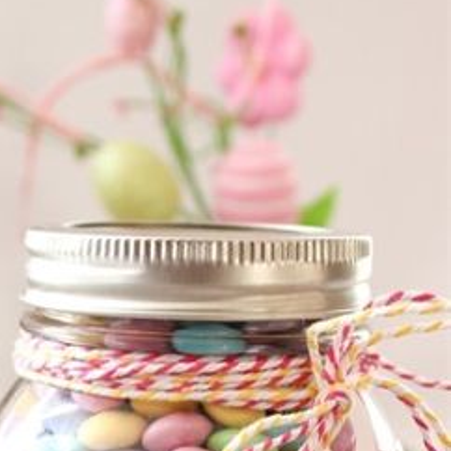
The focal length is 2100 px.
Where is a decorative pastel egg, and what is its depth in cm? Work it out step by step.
Position in the image: (135, 181)
Edge pixels: (95, 150), (174, 215)
Apparent size = sqrt((174 - 95)^2 + (215 - 150)^2) = 102 px
Actual size: about 3.6 cm
Distance = focal length * actual size / apparent size = 2100 * 3.6 / 102 = 74.1 cm
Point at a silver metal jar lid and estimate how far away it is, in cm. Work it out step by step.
Position in the image: (194, 271)
Edge pixels: (27, 267), (369, 274)
Apparent size = sqrt((369 - 27)^2 + (274 - 267)^2) = 342 px
Actual size: about 7.2 cm
Distance = focal length * actual size / apparent size = 2100 * 7.2 / 342 = 44.2 cm
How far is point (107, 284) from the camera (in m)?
0.45
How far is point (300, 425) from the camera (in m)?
0.45
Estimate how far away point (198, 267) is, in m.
0.44
